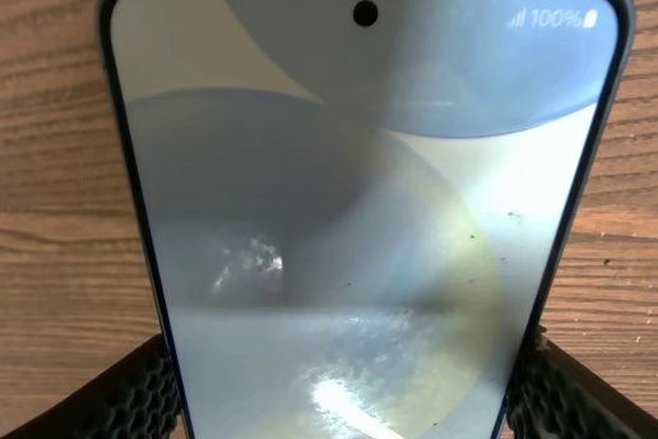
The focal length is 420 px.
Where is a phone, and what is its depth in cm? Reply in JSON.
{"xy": [361, 118], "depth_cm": 6.1}
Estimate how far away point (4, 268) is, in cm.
16.7
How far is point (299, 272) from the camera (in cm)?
7.3
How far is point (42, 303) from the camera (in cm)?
17.4
